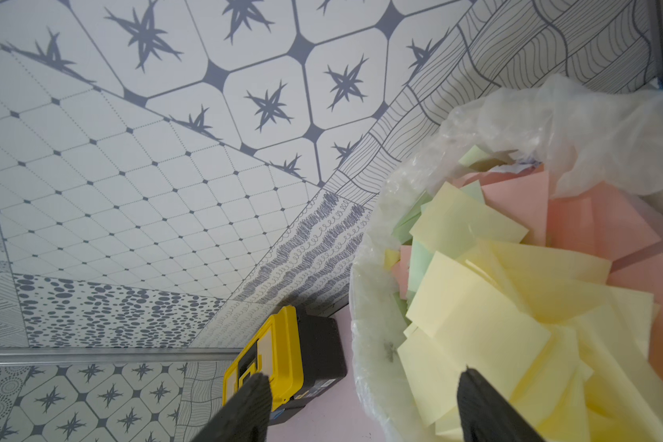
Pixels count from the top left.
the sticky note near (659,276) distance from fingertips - 15.0 centimeters
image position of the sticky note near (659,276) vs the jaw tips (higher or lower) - higher
